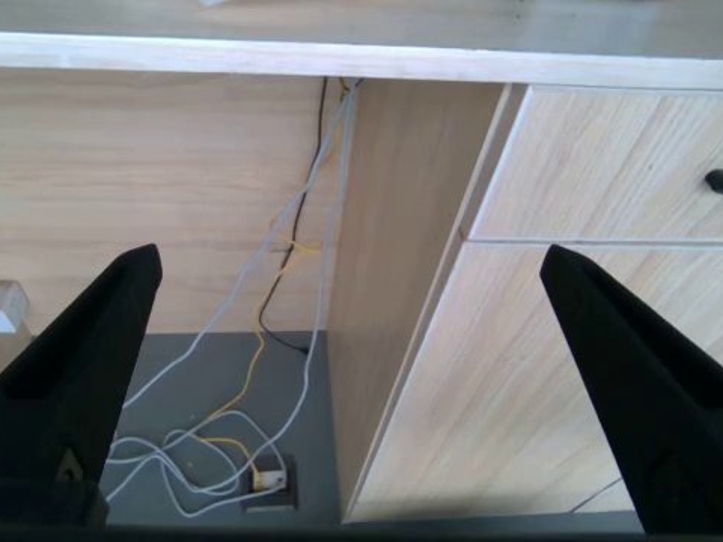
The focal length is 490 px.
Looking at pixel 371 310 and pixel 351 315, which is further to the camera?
pixel 351 315

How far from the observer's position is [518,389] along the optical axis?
1.877 ft

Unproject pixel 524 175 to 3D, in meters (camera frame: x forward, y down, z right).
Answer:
(0.336, -0.061, 0.105)

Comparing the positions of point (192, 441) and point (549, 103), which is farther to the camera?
point (192, 441)

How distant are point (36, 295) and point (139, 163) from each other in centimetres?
45.0

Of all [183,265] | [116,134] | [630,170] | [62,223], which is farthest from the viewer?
[183,265]

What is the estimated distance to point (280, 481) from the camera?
39.31 inches

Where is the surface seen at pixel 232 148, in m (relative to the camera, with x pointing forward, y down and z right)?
(0.841, -0.207, -0.218)

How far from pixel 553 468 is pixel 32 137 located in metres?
0.98

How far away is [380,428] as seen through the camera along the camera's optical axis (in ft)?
2.13

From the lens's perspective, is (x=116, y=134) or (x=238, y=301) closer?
(x=116, y=134)

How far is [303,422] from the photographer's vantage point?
1.08 metres

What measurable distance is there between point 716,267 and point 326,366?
843mm

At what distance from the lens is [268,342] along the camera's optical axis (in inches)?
46.67

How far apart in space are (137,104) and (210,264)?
36.7 centimetres

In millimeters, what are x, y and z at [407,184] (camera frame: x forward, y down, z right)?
(519, -87, 46)

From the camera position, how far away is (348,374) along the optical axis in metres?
0.87

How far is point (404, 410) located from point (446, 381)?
7.2cm

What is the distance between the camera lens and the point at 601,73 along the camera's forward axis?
0.28m

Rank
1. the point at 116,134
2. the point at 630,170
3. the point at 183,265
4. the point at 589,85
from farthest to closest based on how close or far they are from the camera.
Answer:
the point at 183,265 > the point at 116,134 > the point at 630,170 > the point at 589,85

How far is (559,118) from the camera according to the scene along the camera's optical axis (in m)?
0.31

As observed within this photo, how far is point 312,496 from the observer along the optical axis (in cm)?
99.0

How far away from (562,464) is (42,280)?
103.7 cm
